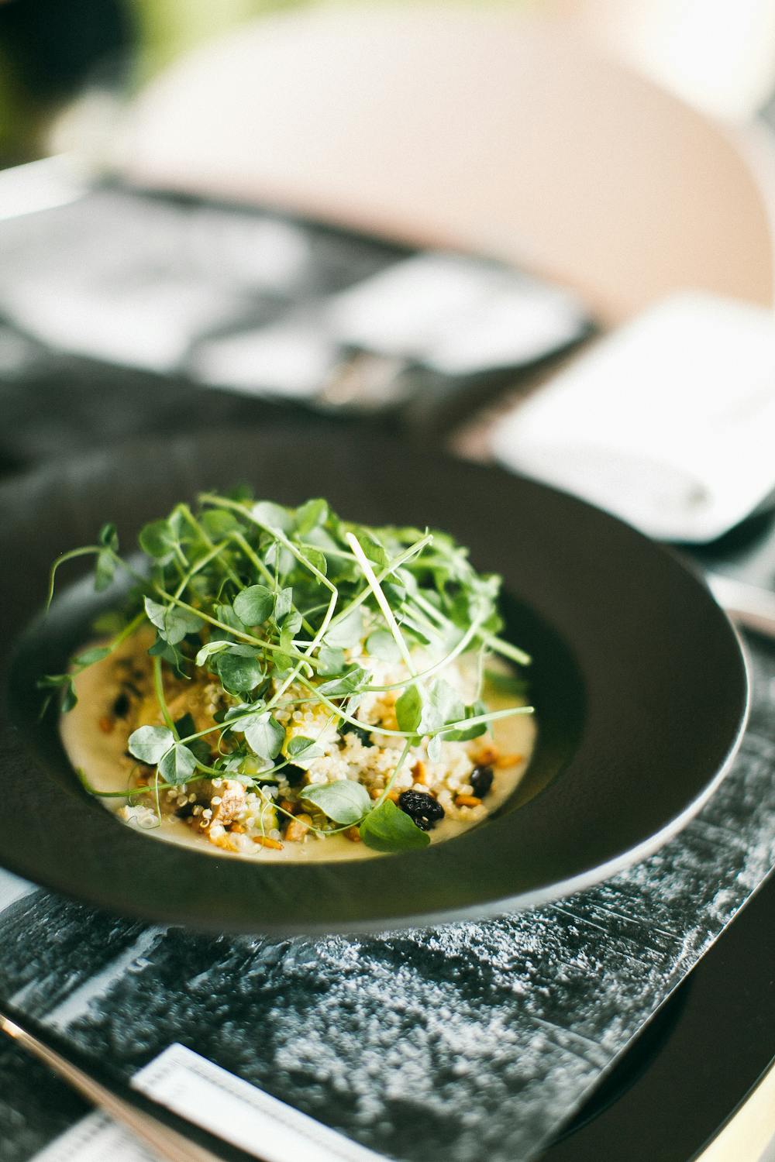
<question>What size is the green leafy garnish along its longest edge? Use a full sentence.</question>
<answer>The actual length of the green leafy garnish is close to 150 millimetres.</answer>
<question>What's the physical length of the creamy dressing pool? Use a full sentence.</question>
<answer>The real-world length of the creamy dressing pool comes to approximately 139 millimetres.</answer>
